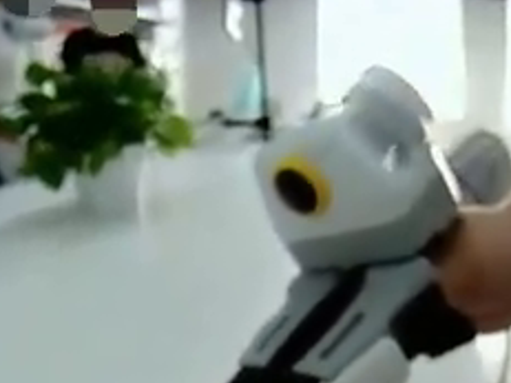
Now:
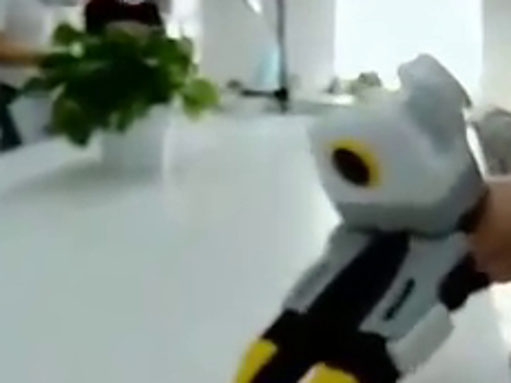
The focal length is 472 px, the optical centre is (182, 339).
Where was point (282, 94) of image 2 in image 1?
[263, 122]
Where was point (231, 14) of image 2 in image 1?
[212, 42]
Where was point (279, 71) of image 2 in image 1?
[261, 99]
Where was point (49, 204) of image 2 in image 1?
[21, 251]
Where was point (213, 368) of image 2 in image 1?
out of view
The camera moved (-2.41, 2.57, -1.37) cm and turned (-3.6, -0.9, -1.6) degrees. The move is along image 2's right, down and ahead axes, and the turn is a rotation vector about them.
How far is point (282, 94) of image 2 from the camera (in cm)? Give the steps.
In image 1: (263, 122)
Lens distortion: too large to triangulate
Depth by eye ~ 189.2 cm
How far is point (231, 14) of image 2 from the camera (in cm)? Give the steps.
In image 1: (212, 42)
Lens distortion: too large to triangulate
Depth by eye ~ 423.6 cm
